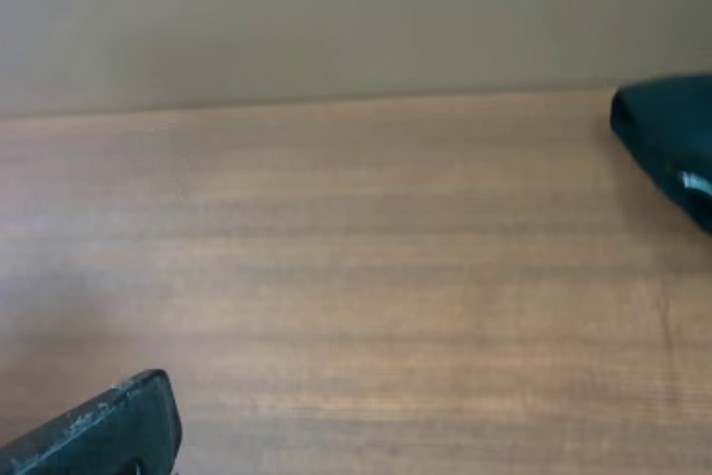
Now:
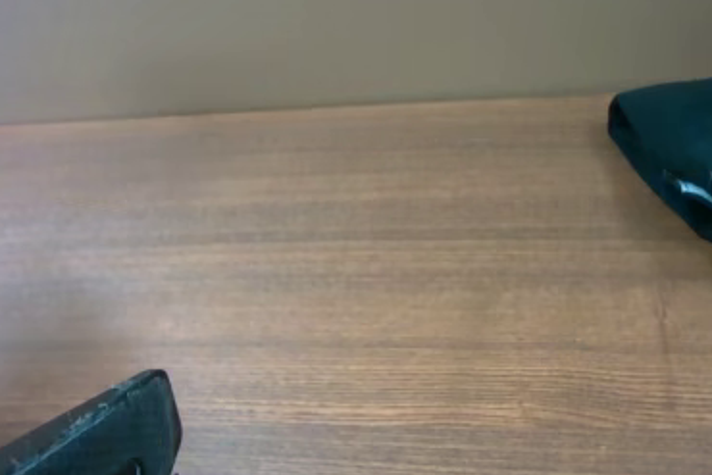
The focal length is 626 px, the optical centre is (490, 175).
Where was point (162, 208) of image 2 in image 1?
[164, 202]
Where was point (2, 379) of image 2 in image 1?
[6, 374]
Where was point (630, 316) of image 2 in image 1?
[632, 310]
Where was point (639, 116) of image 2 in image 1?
[643, 109]
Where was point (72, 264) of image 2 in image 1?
[74, 258]
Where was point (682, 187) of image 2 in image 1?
[685, 181]
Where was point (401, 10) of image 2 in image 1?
[402, 3]
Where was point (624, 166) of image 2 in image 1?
[627, 160]
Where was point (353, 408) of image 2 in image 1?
[355, 403]
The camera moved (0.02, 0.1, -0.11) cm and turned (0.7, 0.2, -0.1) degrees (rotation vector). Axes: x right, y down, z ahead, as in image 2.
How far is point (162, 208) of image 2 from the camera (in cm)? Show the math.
In image 1: (164, 202)
Lens distortion: small
Corrected for the turn = (164, 202) rotated by (-0.7, -0.2, 0.1) degrees = (161, 209)
Parallax in x = 161 - 162 = -1 px, too small to triangulate
Depth by eye: about 50.1 cm
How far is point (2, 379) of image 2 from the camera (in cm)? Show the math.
In image 1: (6, 374)
Lens distortion: small
Corrected for the turn = (6, 374) rotated by (-0.7, -0.2, 0.1) degrees = (0, 382)
Parallax in y = 382 - 379 = 3 px, too small to triangulate
Depth by eye: about 35.5 cm
